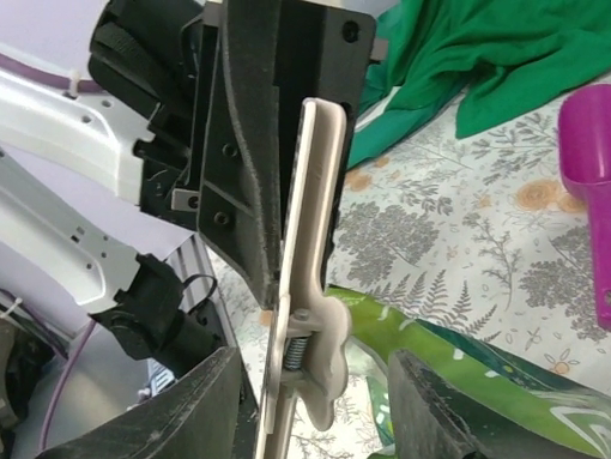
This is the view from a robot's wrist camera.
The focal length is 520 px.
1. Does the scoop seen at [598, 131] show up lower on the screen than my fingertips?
no
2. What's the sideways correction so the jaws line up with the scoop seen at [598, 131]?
right: 23.7cm
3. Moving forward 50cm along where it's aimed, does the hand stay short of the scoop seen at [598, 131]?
no
